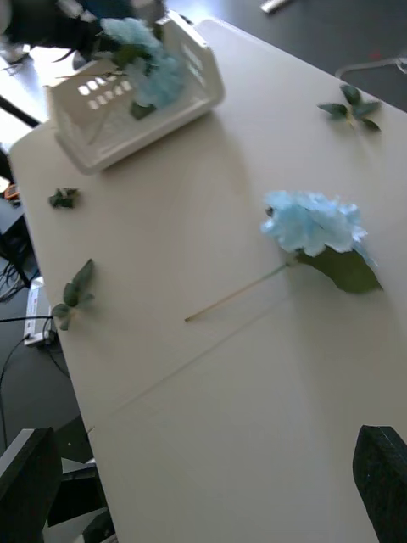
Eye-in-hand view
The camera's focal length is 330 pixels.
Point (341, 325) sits 44.4 cm from the camera.
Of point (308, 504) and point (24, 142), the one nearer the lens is point (308, 504).
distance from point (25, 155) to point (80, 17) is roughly 44.4 cm
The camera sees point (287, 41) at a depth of 212.3 cm.
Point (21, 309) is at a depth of 176.3 cm.
